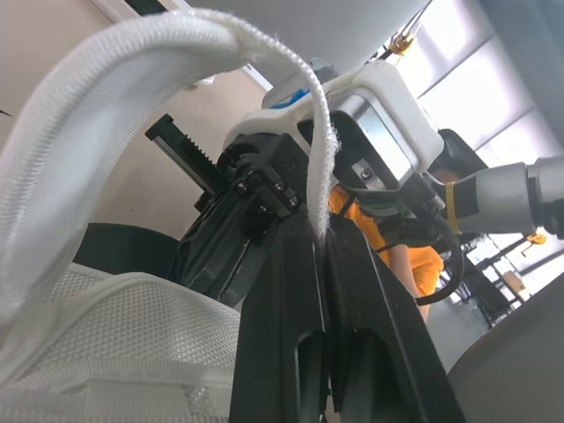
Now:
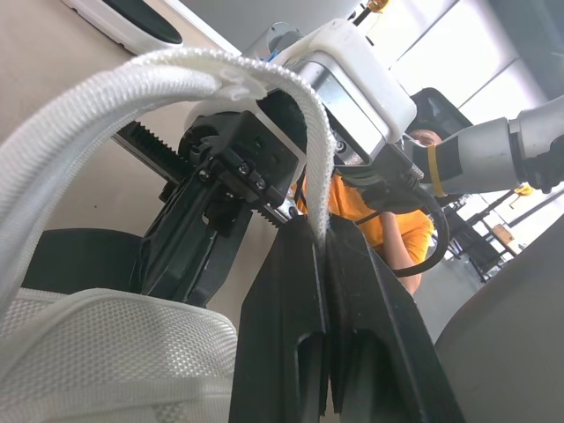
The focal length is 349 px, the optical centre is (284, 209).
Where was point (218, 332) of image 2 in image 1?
hidden
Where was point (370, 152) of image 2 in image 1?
[399, 179]
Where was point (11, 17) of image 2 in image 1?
[73, 35]
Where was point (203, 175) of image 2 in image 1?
[241, 188]
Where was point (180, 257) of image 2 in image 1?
[216, 260]
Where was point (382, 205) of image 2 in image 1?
[397, 237]
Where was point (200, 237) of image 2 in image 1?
[235, 244]
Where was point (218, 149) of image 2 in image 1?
[258, 165]
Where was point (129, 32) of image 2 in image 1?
hidden
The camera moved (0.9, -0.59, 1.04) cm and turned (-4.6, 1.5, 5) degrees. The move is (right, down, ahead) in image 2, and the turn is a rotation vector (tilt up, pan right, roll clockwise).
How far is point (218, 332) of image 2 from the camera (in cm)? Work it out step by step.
Same point in image 1: hidden, so can't triangulate
Depth by eye ~ 11.4 cm
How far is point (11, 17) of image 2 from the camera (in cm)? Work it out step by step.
Same point in image 1: (73, 35)
Lens distortion: small
Corrected for the turn = (73, 35) rotated by (4.6, -1.5, -5) degrees = (34, 16)
Disparity in x = 34 - 11 = 23 px
Pixels from centre = 34 - 284 = -250 px
Depth = (focal length * move right - pixels from centre * move ahead) / disparity = (349 * 0.9 - (-250) * 1.04) / 23 = (314.1 - (-260)) / 23 = 574.1 / 23 = 25.0 cm
